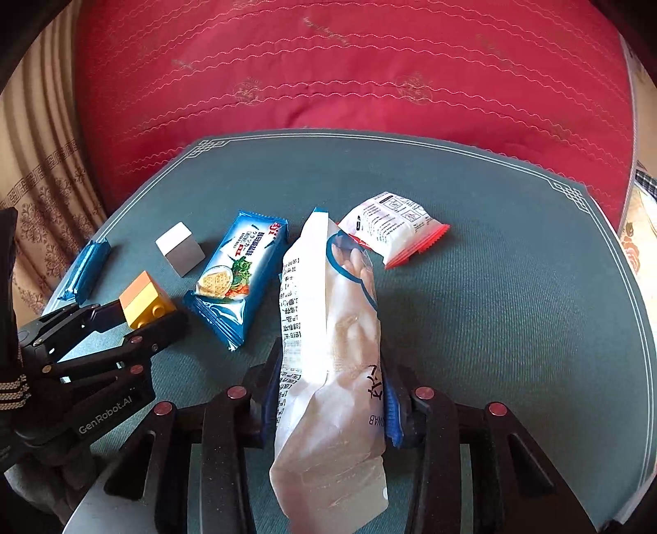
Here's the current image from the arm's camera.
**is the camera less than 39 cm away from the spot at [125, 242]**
yes

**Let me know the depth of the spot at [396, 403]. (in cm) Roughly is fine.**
7 cm

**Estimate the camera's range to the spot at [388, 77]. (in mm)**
333 mm

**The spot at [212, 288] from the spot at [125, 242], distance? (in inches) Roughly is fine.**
8 in

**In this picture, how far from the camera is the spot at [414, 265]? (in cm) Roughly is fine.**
18 cm

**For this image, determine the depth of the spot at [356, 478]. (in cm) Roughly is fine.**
7 cm

